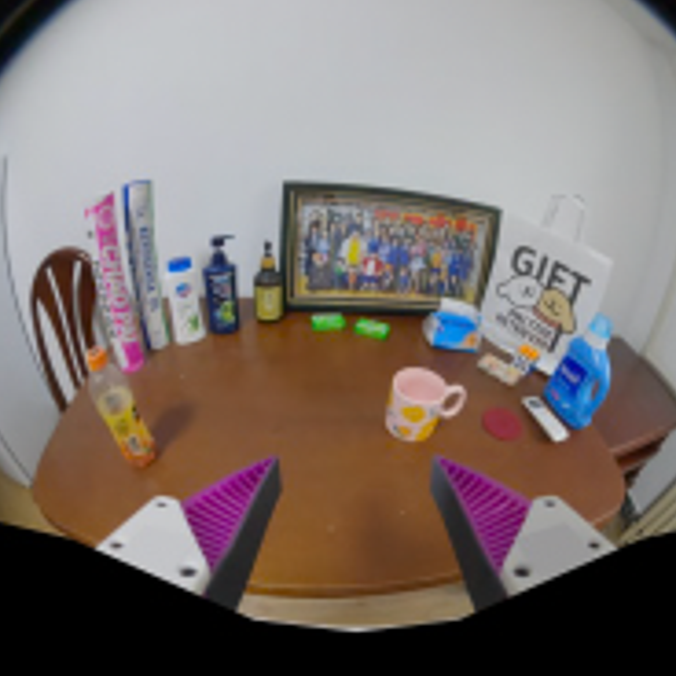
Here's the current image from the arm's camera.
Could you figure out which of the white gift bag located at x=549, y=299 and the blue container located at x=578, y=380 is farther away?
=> The white gift bag, I'd say.
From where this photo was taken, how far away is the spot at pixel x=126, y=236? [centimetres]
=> I'd say 54.2 centimetres.
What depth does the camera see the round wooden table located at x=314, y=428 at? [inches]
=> 21.7 inches, roughly.
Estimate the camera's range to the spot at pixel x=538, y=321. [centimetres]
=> 70.1 centimetres from the camera.
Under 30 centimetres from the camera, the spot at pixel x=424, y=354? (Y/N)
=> N.
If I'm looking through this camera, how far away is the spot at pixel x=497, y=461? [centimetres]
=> Looks like 49.7 centimetres.
